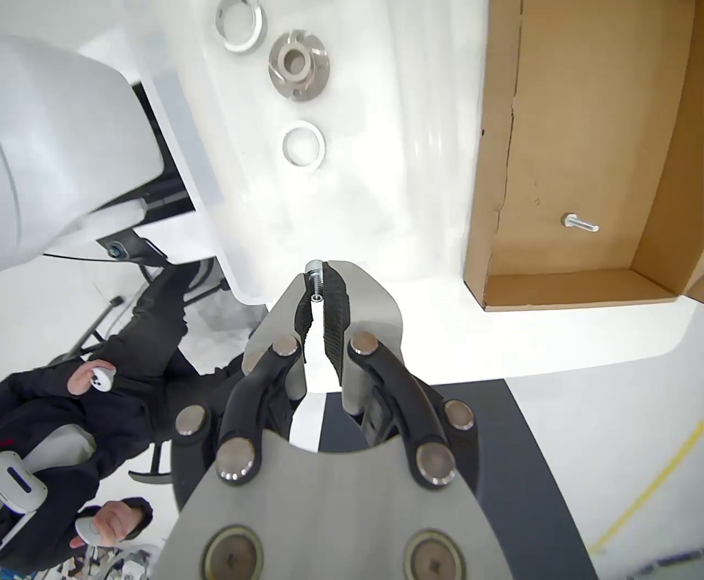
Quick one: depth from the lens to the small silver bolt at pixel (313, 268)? About 129 mm from the camera.
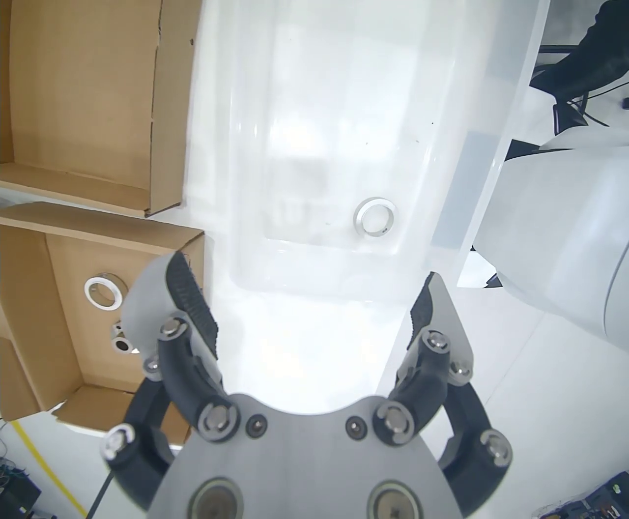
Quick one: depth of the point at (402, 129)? About 238 mm from the camera.
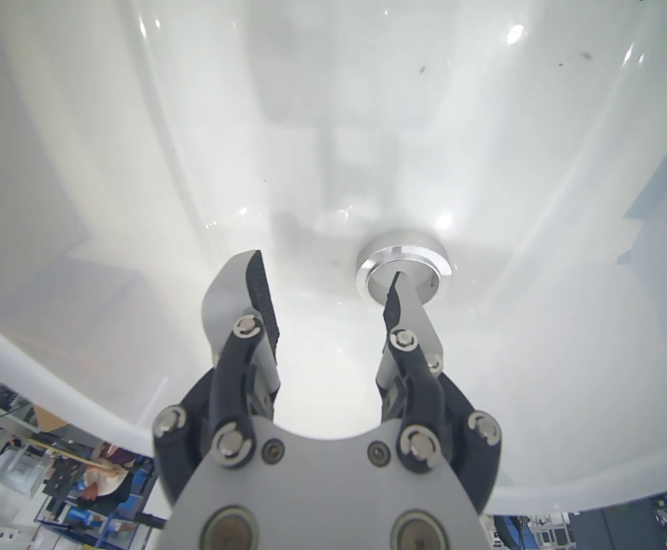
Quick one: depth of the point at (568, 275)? About 128 mm from the camera.
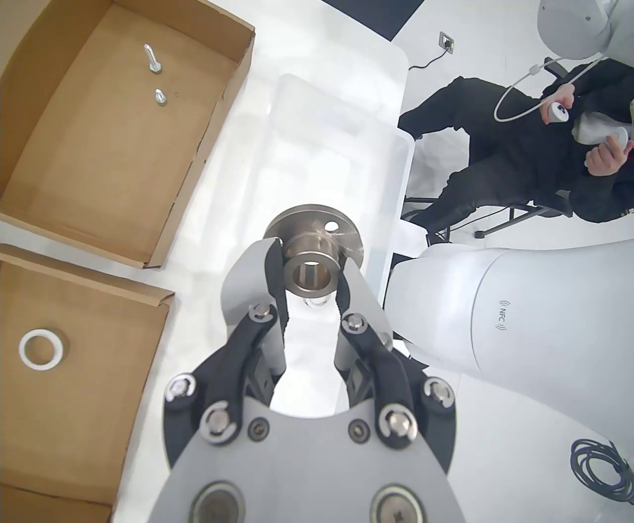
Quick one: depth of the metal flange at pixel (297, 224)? About 121 mm from the camera.
